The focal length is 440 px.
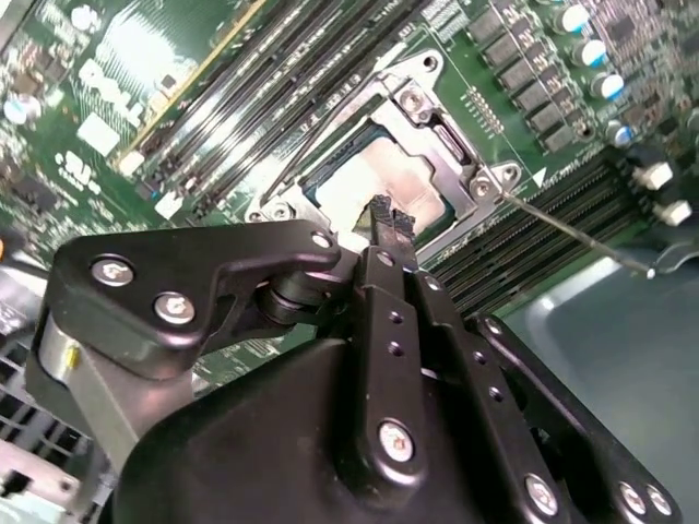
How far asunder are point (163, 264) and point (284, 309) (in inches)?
1.42

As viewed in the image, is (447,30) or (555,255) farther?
(555,255)

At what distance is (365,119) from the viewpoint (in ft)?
0.54

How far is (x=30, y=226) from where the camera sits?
0.638 ft

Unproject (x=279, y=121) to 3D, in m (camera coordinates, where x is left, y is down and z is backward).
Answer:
(0.026, -0.053, -0.167)

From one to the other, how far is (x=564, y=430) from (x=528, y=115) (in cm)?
11.8

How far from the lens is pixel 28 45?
0.16 m

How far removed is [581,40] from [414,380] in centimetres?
14.5

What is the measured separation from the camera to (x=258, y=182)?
0.594 feet

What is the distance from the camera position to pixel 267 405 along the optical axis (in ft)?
0.22

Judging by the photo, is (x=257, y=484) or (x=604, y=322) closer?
(x=257, y=484)

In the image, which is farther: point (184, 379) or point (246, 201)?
point (246, 201)

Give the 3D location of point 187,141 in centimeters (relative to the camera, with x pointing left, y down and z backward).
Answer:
(6.3, -4.7, -17.0)

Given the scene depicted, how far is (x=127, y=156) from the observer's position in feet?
0.52

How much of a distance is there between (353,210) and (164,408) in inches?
4.94

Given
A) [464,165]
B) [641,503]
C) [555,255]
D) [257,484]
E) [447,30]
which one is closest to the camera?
[257,484]

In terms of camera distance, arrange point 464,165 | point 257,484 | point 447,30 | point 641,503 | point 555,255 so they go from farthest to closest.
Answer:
point 555,255 > point 464,165 > point 447,30 > point 641,503 > point 257,484

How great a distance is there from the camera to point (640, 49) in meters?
0.15

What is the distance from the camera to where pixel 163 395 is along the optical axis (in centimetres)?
6.8

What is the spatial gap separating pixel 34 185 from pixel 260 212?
0.321ft

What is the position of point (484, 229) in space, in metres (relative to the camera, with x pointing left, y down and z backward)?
(-0.061, -0.013, -0.192)

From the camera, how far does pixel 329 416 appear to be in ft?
0.23

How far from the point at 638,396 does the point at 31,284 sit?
0.28m
